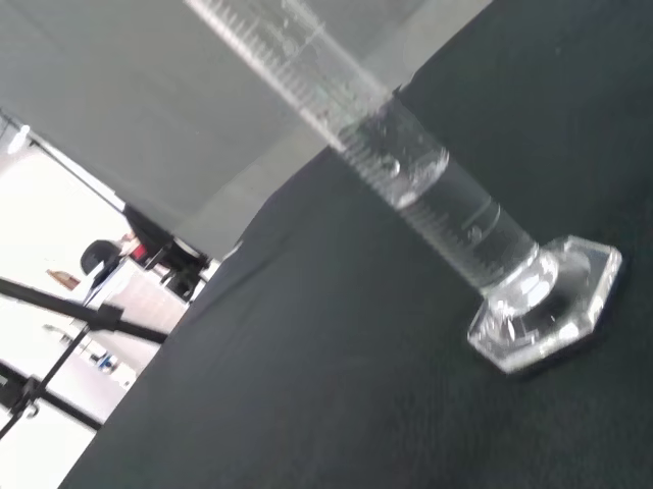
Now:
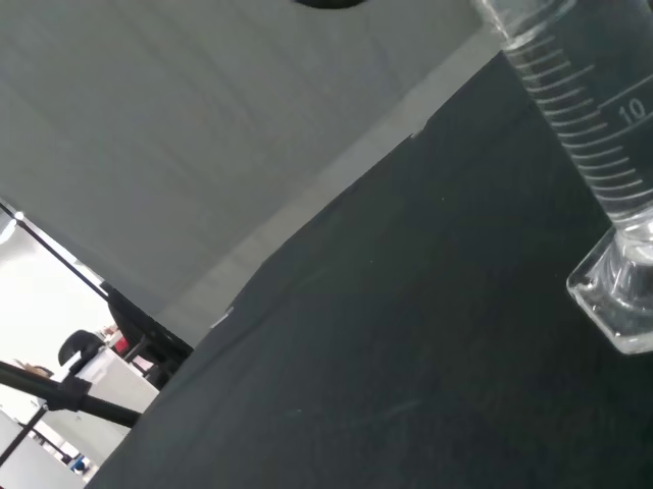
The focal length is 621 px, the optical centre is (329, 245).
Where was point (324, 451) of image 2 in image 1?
[302, 386]
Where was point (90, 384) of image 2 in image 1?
[122, 310]
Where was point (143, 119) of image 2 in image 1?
[150, 46]
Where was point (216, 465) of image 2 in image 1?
[230, 387]
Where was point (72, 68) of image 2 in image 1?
out of view
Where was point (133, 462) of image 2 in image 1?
[165, 377]
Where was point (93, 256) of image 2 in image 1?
[108, 176]
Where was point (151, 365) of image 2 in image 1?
[169, 271]
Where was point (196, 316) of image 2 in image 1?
[210, 234]
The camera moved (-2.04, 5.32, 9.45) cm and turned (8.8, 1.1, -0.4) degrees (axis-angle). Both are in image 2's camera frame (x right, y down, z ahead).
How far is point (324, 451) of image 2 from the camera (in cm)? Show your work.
In image 1: (302, 386)
Lens distortion: small
Corrected for the turn = (302, 386) rotated by (-8.8, -1.1, 0.4) degrees = (287, 491)
Shift in y = 491 − 451 = 40 px
Pixels from centre = 491 − 245 = 246 px
Depth = (focal length × move down − pixels from centre × move ahead) / shift = (621 × 5.32 − 246 × 9.45) / 40 = (3303.72 − 2324.7) / 40 = 979.02 / 40 = 24.5 cm
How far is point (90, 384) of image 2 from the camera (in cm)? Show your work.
In image 1: (122, 310)
Lens distortion: small
Corrected for the turn = (122, 310) rotated by (-8.8, -1.1, 0.4) degrees = (102, 408)
Shift in y = 408 − 384 = 24 px
Pixels from centre = 408 − 245 = 163 px
Depth = (focal length × move down − pixels from centre × move ahead) / shift = (621 × 5.32 − 163 × 9.45) / 24 = (3303.72 − 1540.35) / 24 = 1763.37 / 24 = 73.5 cm
